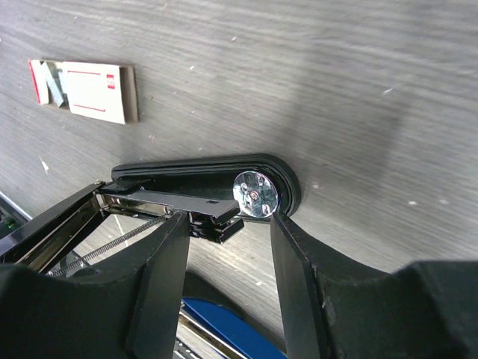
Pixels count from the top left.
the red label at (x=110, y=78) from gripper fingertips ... 5.0 in
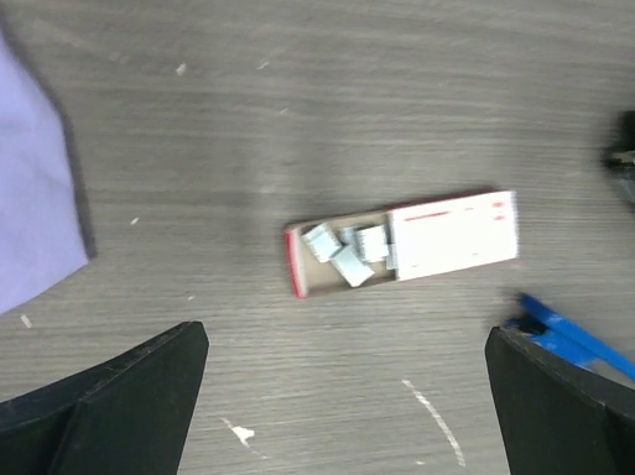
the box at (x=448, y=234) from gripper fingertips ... 5.0 in
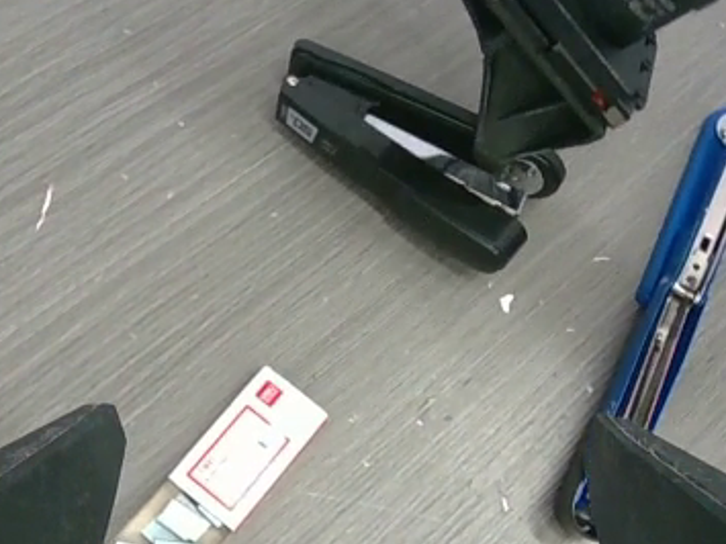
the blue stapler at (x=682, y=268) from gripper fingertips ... 12.9 in
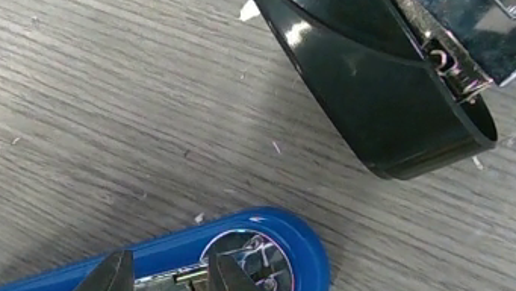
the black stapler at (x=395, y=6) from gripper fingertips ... 3.1 in
